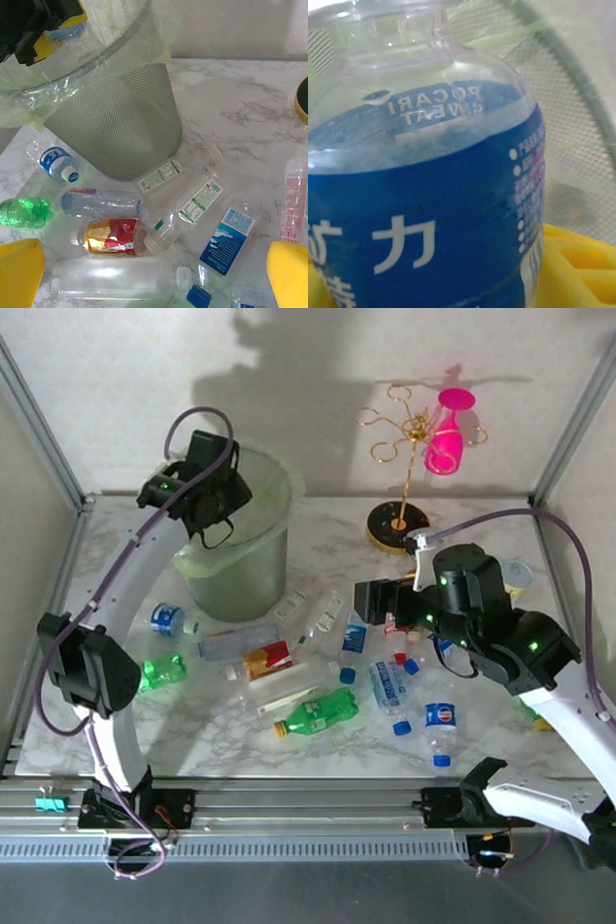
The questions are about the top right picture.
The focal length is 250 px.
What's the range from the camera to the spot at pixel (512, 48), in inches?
6.0 in.
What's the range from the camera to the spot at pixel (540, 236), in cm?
7.3 cm.
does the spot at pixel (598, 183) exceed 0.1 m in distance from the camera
Yep.
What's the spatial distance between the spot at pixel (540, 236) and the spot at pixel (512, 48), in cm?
11.9 cm.
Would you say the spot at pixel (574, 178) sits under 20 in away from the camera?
Yep.
